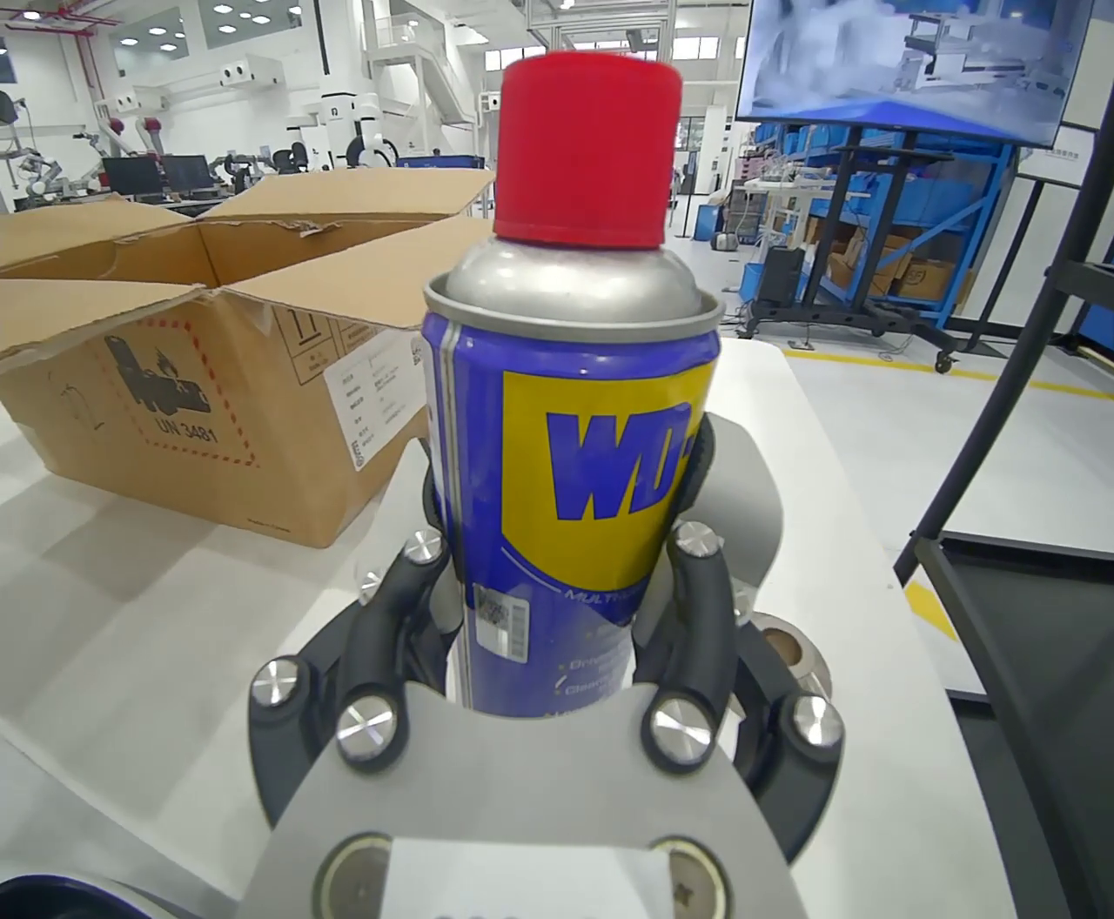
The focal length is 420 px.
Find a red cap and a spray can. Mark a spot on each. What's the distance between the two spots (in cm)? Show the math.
Red cap: pixel (584, 147), depth ≈ 6.5 cm
Spray can: pixel (566, 365), depth ≈ 6.7 cm
Difference across the image ≈ 3.6 cm
Depth difference = 6.7 − 6.5 = 0.2 cm
Straight-line distance = √(difference across the image² + depth difference²) = √(3.6² + 0.2²) = 3.6 cm
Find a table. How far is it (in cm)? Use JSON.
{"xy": [131, 625], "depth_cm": 22.0}
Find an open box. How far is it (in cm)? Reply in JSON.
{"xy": [175, 384], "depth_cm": 21.0}
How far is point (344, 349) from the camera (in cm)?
24.6
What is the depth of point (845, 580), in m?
0.238
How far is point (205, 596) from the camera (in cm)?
23.6
